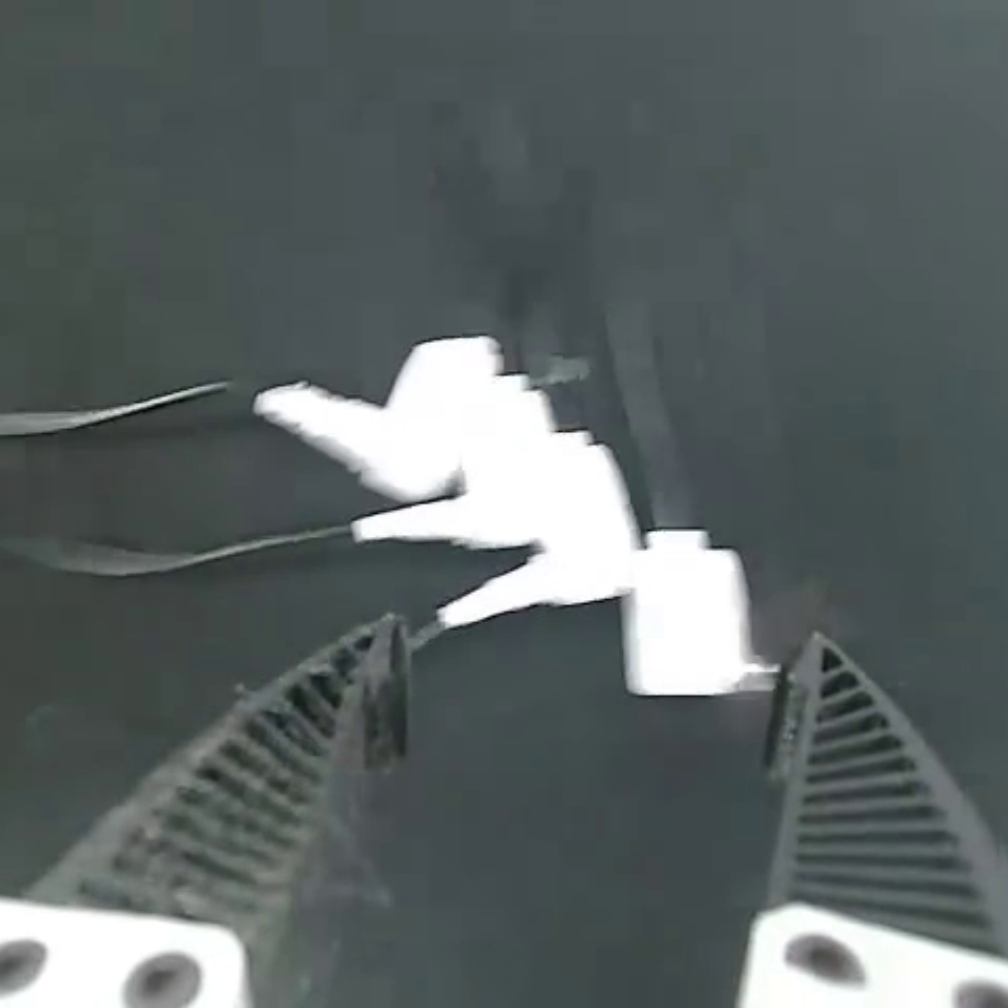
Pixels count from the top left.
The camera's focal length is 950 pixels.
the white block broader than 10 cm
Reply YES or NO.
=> NO.
